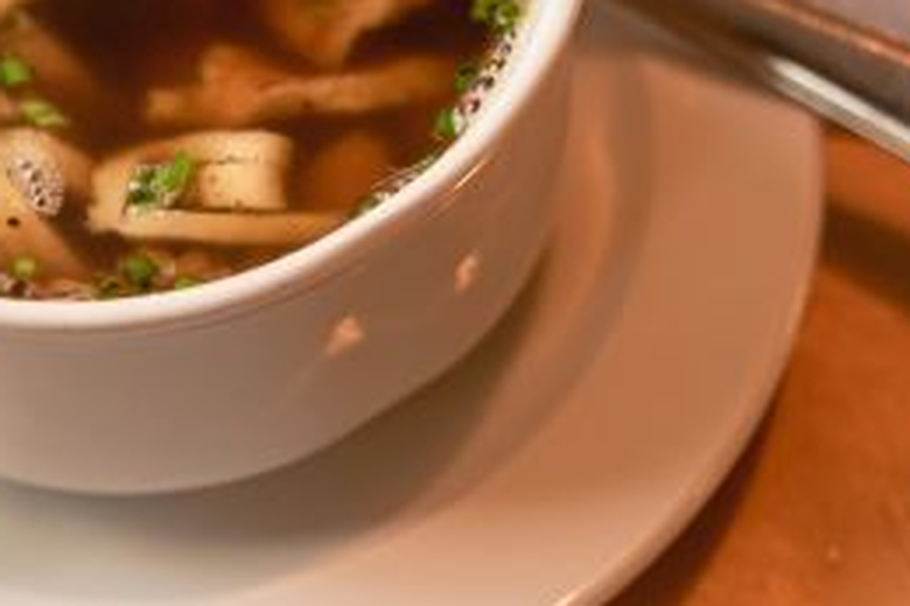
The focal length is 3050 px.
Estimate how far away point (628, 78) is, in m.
0.40
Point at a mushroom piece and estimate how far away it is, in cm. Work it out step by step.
Position in the image: (292, 92)
Edge pixels: (145, 99), (453, 78)
Apparent span = √((453 − 145)² + (99 − 78)²) = 309 px
True span ≈ 3.7 cm
Distance from the camera = focal length × true span / apparent span = 3050 × 3.7 / 309 = 36.5 cm
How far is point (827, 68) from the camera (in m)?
0.38
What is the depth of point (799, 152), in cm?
38.1
